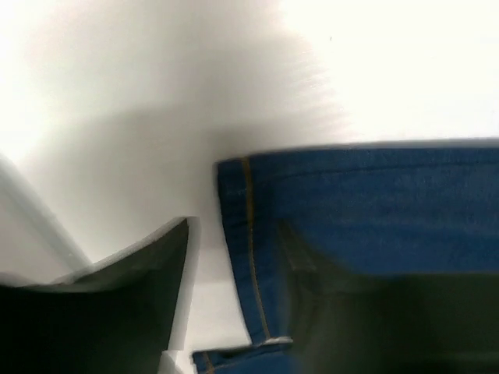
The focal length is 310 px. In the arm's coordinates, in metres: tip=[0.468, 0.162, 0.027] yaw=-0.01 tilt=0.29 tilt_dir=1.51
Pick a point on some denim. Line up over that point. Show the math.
Denim: pixel (408, 210)
Going straight down, the gripper lands at: (233, 211)
Error right in the image: about 0.091 m
Error up in the image: about -0.001 m
Image right, in the arm's axes = (cos(yaw), sin(yaw)) = (cos(-0.01), sin(-0.01)) = (1.000, -0.010)
Image up, in the arm's axes = (-sin(yaw), cos(yaw)) = (0.010, 1.000)
Move = error right * image right + error up * image up = 0.091 * (1.000, -0.010) + (-0.001) * (0.010, 1.000) = (0.091, -0.002) m
Target = tip + move = (0.468, 0.162) + (0.091, -0.002) = (0.559, 0.160) m
Distance to move = sqrt(0.091^2 + (-0.002)^2) = 0.091 m
Lined up to begin with (within 0.02 m)? 0.091 >= 0.02, so no
